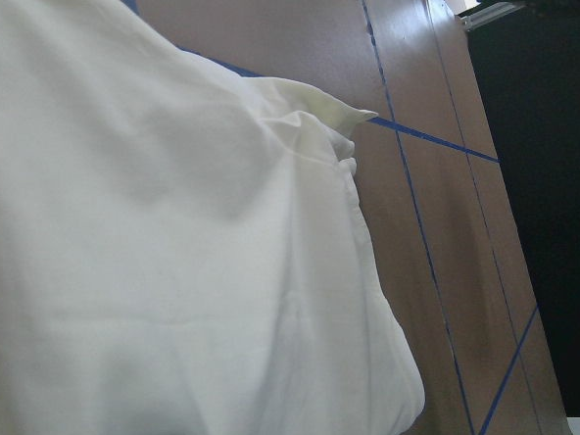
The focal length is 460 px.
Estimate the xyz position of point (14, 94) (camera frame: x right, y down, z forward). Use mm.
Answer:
(-106, -47, 173)

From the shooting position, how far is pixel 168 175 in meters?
0.226

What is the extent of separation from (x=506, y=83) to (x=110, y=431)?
1.339 metres

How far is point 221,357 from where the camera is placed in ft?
0.719

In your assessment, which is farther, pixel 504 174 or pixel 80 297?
pixel 504 174

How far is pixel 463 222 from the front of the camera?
29.70 inches

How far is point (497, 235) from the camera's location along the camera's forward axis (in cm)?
97.8

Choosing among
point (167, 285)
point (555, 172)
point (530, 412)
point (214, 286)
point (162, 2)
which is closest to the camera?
point (167, 285)

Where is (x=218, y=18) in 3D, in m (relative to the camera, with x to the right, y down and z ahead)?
(-0.048, -0.134, 0.307)

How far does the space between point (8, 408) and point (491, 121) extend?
4.385 ft

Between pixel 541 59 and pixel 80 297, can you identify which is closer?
pixel 80 297

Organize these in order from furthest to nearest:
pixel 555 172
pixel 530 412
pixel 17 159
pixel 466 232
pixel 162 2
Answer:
pixel 555 172 → pixel 530 412 → pixel 466 232 → pixel 162 2 → pixel 17 159

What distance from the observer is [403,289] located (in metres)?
0.467

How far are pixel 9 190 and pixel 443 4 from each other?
1.178m

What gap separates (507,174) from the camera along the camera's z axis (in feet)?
4.102

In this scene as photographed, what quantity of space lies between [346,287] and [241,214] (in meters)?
0.112

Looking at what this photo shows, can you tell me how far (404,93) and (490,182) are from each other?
21.01 inches

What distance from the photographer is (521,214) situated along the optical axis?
1233 millimetres

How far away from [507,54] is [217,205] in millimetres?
1256

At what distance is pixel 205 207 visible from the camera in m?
0.240

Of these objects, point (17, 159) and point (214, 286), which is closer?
point (17, 159)

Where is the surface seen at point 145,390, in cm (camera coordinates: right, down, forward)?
(-5.9, 7.0, 18.4)

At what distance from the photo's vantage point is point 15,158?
0.167 meters
